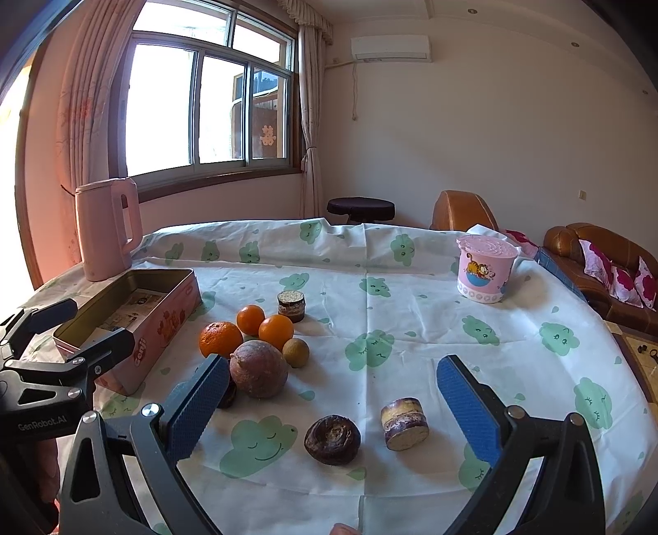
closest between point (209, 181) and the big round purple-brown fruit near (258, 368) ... the big round purple-brown fruit near (258, 368)
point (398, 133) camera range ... 6.8ft
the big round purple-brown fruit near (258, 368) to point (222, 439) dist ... 0.2ft
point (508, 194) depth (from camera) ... 6.1ft
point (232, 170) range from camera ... 5.3ft
